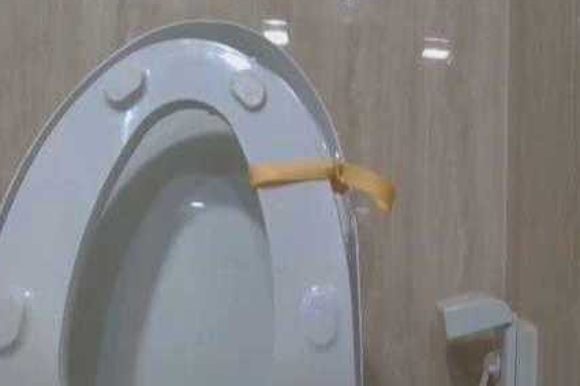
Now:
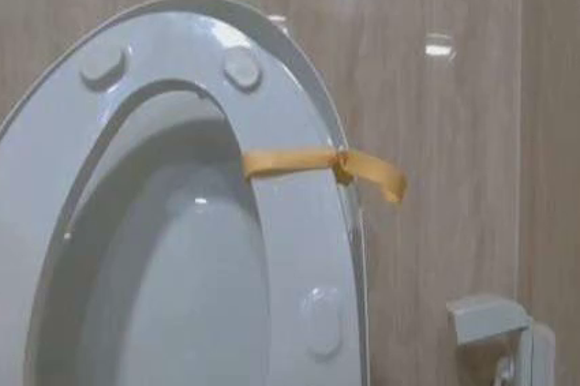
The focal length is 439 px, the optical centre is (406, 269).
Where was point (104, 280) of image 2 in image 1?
[125, 279]
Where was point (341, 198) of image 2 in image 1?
[338, 206]
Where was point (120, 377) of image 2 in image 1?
[139, 366]
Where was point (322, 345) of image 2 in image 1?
[320, 336]
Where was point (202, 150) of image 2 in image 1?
[212, 162]
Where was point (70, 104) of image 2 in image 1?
[95, 122]
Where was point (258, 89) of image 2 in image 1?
[263, 108]
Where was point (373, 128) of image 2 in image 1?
[368, 137]
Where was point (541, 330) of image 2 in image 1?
[524, 326]
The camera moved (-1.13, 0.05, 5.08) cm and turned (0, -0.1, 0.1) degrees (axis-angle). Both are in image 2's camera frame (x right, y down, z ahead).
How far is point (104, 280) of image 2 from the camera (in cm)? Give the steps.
Match in image 1: (125, 279)
Lens distortion: small
Corrected for the turn = (125, 279) rotated by (0, 0.1, -0.1) degrees = (126, 279)
Disparity in x = 126 - 104 = 22 px
Pixels from centre = 126 - 406 = -280 px
Depth = (focal length * move right - pixels from centre * move ahead) / disparity = (439 * (-1.13) - (-280) * 5.08) / 22 = (-496.07 - (-1422.4)) / 22 = 926.33 / 22 = 42.1 cm
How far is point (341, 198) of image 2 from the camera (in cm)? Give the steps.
Match in image 1: (338, 206)
Lens distortion: small, but non-square pixels can throw off triangulation
Depth: about 42.5 cm
